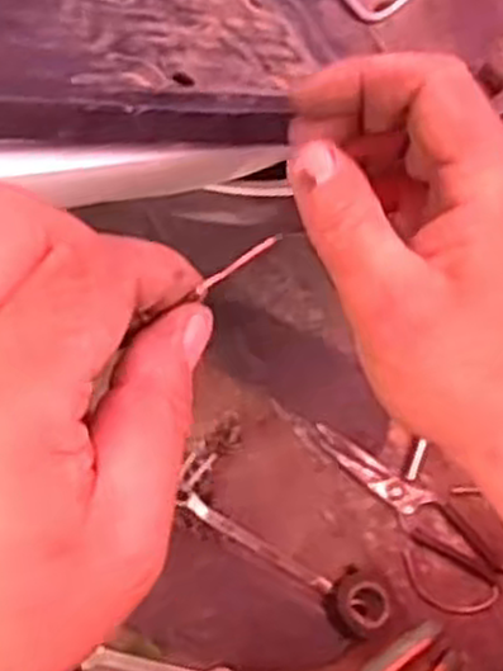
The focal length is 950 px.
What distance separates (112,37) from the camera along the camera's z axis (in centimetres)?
35.1

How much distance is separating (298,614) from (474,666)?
0.156 m

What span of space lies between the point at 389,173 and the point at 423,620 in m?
0.549

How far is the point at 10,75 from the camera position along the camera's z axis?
0.950 ft

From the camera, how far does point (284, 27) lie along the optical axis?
47.1cm

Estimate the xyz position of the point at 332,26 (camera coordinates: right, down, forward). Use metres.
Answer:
(0.045, -0.174, 0.540)

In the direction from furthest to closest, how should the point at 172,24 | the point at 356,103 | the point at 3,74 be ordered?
the point at 172,24
the point at 356,103
the point at 3,74

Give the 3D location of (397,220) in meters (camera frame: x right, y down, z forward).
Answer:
(0.058, -0.046, 0.381)

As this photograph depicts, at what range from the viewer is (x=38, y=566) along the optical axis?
0.214 meters

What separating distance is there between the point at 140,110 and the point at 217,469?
0.532 m

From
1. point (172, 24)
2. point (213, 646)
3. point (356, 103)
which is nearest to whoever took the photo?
point (356, 103)

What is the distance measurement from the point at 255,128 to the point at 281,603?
0.524 m

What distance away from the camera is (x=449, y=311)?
11.89 inches

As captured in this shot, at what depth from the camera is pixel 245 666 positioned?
2.619 ft

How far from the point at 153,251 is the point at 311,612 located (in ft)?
2.045

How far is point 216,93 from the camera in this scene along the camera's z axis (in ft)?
1.219

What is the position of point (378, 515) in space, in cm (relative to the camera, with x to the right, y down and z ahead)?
(10.9, 15.6, 82.4)

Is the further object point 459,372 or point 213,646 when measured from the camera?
point 213,646

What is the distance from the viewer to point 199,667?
2.619 feet

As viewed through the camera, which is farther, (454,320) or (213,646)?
(213,646)

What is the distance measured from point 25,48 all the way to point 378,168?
0.135 m

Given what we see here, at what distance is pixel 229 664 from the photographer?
2.619ft

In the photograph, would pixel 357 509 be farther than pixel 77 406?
Yes
